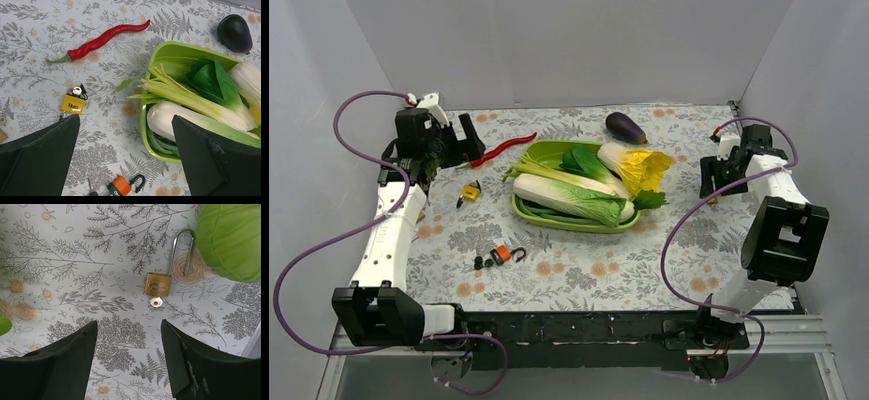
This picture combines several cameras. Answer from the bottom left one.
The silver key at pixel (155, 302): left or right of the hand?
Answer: right
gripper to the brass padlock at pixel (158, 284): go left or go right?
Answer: right
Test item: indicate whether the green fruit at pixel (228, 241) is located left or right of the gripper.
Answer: right
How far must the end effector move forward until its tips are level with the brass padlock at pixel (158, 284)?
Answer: 0.059 meters
